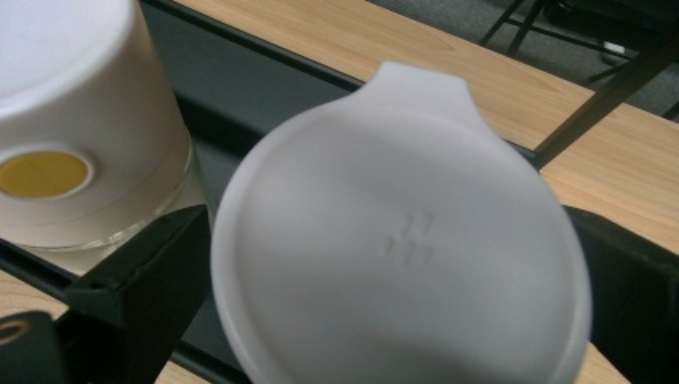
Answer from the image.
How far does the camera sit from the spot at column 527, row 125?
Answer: 28.5 centimetres
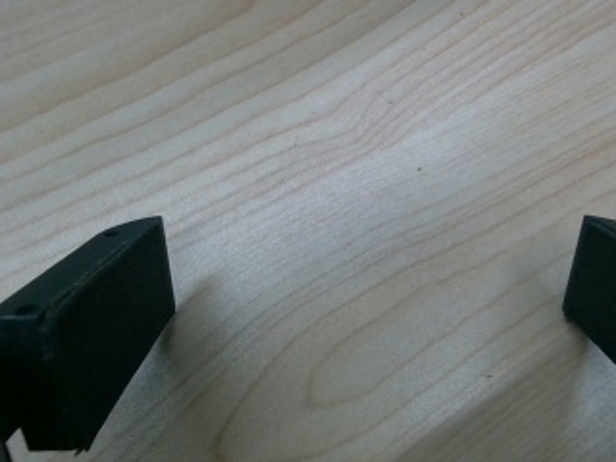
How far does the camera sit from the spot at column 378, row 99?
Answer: 6.5 centimetres
